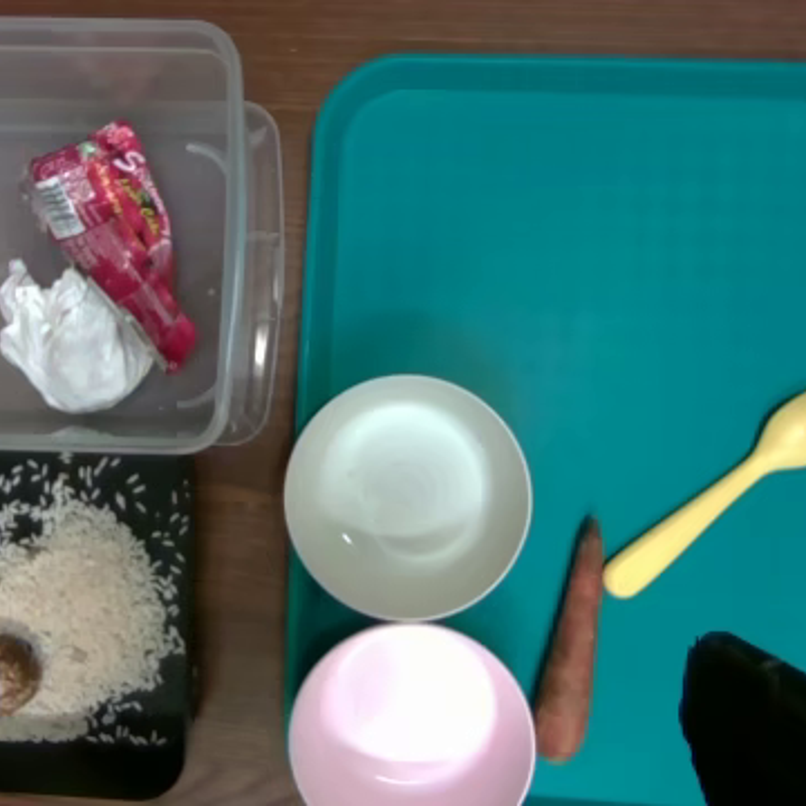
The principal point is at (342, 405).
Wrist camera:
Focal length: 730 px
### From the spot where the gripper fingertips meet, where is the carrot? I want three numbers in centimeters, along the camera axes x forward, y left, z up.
(27.8, -11.6, -11.6)

